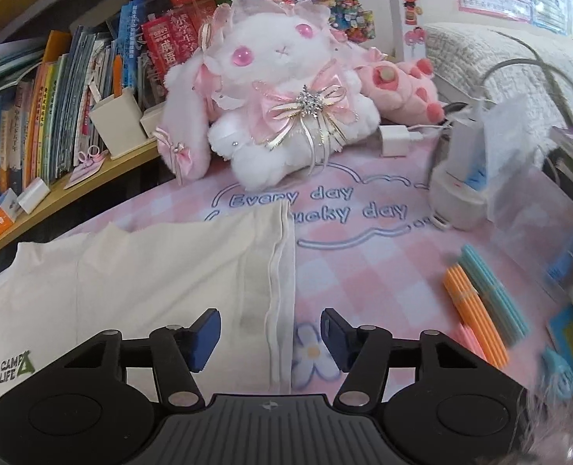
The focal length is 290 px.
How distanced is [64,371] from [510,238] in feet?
0.842

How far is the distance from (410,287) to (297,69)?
0.186 m

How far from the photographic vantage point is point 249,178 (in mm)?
240

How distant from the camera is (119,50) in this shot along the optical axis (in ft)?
0.873

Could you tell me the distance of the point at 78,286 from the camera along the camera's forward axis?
0.749ft

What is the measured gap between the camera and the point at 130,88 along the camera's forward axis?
0.286 meters

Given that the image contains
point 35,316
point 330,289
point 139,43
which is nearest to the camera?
point 330,289

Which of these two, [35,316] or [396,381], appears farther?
[35,316]

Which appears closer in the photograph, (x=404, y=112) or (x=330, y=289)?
(x=330, y=289)

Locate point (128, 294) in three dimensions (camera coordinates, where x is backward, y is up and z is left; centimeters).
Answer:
(-21.1, -5.1, 13.0)

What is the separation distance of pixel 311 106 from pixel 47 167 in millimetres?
380

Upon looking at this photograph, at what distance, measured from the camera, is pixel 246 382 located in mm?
151

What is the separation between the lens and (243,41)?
19.8cm

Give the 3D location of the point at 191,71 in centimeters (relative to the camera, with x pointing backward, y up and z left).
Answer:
(-22.4, 14.7, 8.3)

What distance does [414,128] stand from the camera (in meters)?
0.255

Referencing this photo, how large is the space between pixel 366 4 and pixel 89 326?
46.6 centimetres

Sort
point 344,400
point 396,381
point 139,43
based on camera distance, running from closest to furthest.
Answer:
point 344,400 < point 396,381 < point 139,43

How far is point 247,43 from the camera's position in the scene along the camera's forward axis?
0.198m

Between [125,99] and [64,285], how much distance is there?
0.216 metres

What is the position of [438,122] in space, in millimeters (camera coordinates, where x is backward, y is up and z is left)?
(-259, 115, -159)

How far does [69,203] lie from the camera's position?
0.324 metres

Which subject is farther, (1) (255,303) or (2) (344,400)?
(1) (255,303)

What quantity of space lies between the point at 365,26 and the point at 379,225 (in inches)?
10.87
